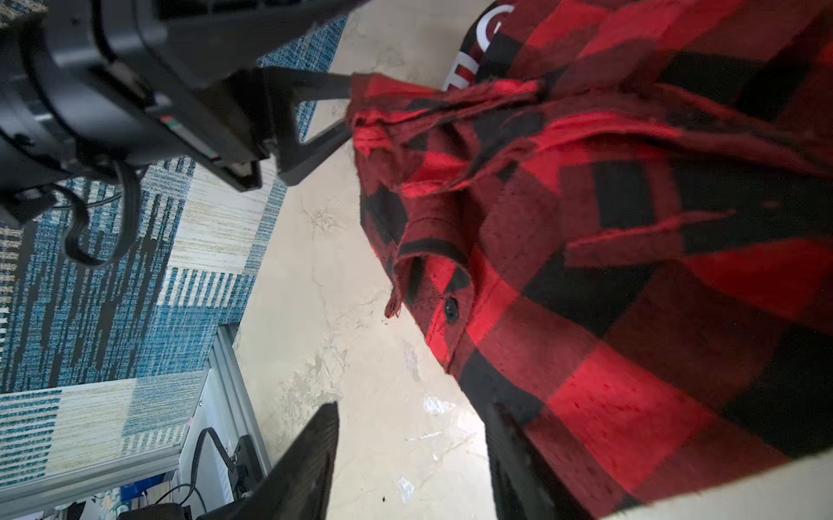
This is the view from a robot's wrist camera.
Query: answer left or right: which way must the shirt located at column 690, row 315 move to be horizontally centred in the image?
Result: left
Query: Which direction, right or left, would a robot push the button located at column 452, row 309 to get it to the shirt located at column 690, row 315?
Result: right
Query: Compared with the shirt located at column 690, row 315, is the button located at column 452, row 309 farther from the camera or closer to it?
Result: farther
